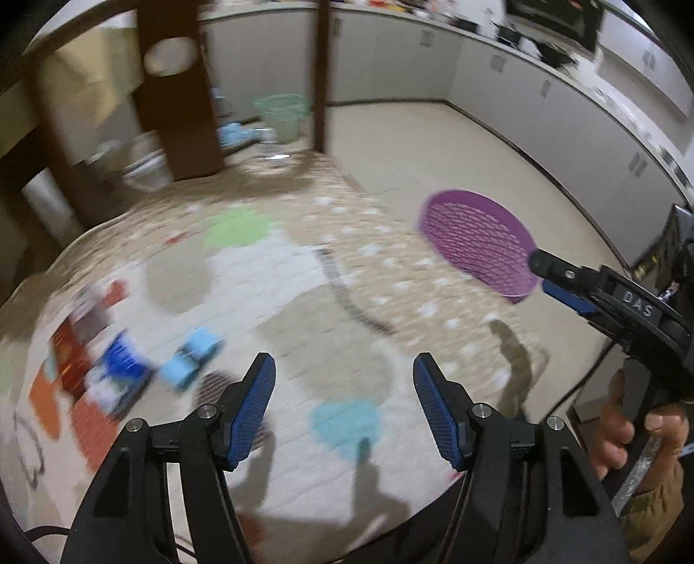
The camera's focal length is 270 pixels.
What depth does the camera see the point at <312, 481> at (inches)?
6.8 in
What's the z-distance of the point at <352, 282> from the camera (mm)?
270 mm
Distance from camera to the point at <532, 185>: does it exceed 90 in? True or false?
False
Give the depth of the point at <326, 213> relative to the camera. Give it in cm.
31.7 cm
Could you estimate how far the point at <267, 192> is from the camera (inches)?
13.5 in
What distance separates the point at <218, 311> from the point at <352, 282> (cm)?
13.8 cm
